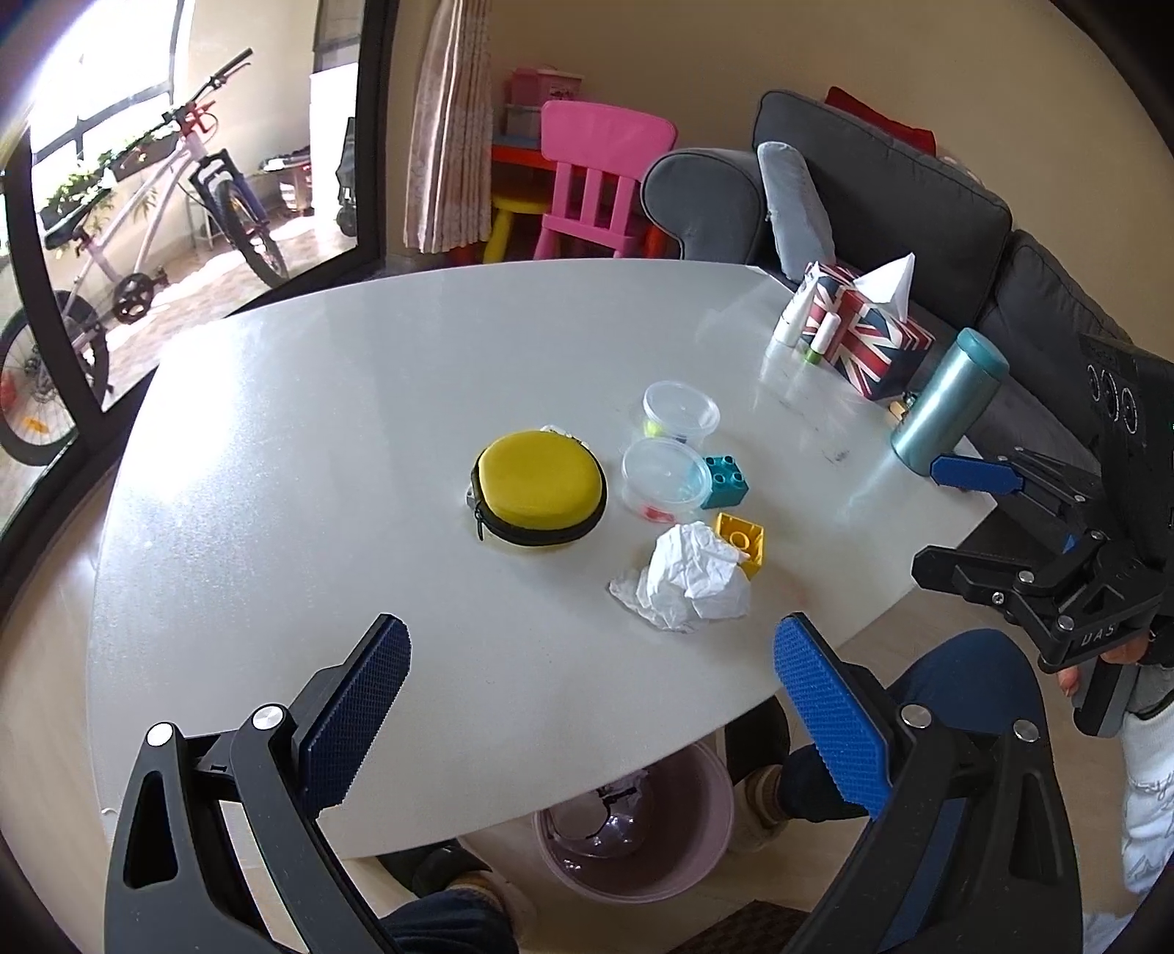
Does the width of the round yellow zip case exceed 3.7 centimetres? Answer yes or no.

Yes.

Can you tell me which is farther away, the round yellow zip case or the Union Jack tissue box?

The Union Jack tissue box.

